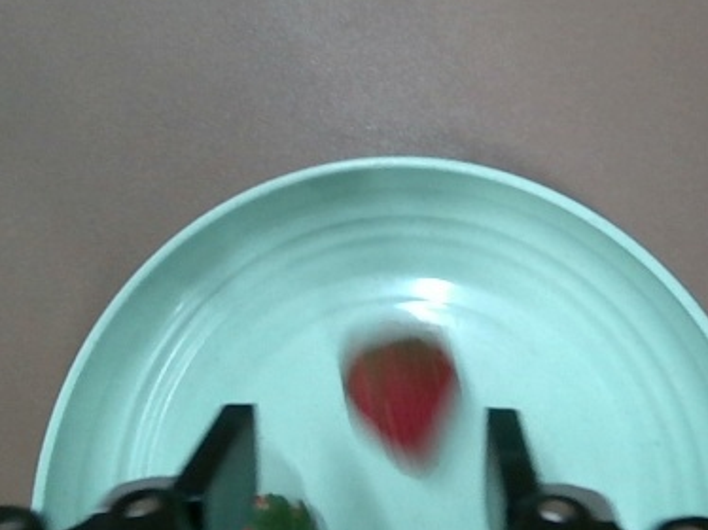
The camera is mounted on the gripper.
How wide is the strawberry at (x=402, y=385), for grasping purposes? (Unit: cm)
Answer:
approximately 3 cm
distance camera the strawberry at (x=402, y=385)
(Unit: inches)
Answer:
approximately 8 in
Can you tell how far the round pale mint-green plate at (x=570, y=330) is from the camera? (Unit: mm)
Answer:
approximately 212 mm
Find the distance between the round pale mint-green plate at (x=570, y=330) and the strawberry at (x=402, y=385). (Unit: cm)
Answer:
approximately 5 cm
